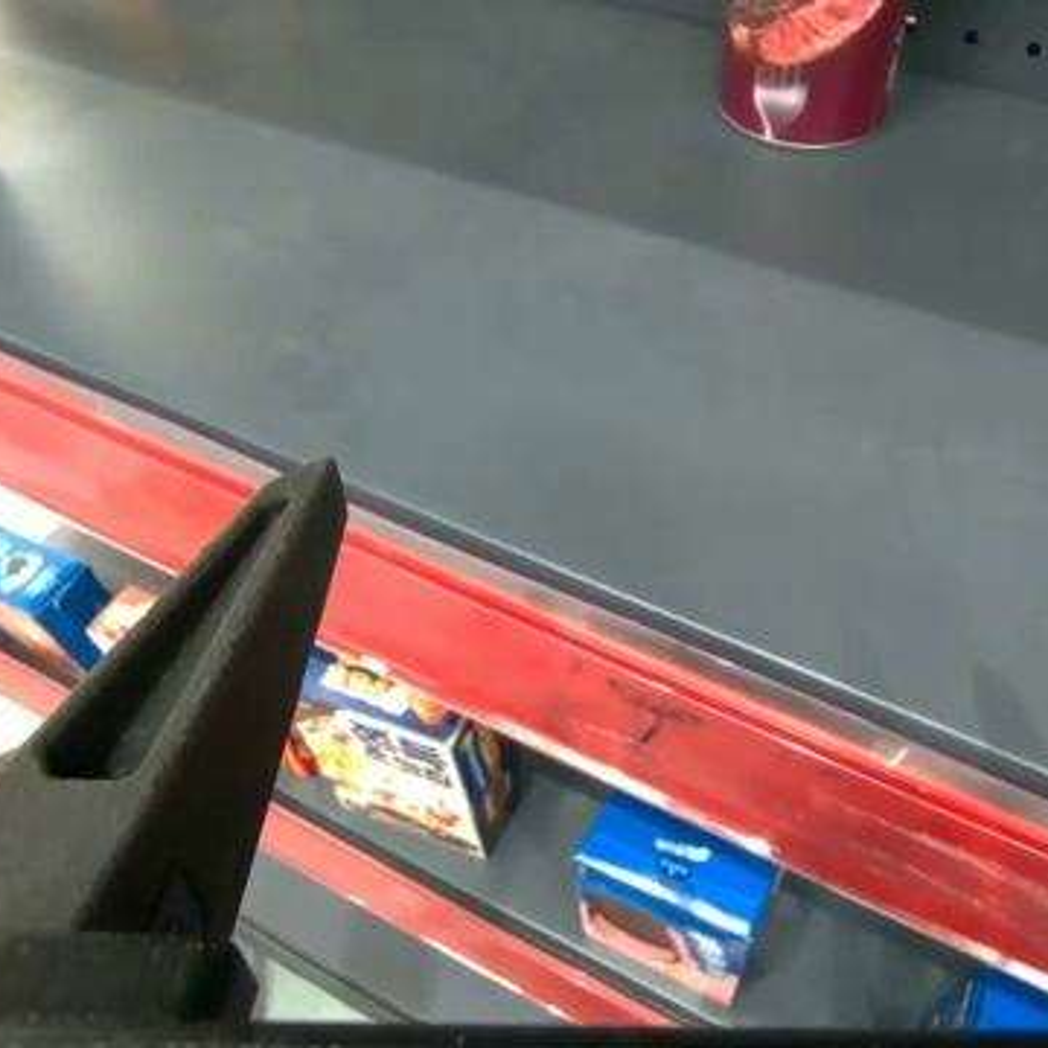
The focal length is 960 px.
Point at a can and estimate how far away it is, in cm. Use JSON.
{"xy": [813, 68], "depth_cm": 34.9}
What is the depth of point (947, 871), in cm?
20.9
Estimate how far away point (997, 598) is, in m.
0.240
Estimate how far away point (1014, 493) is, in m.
0.261
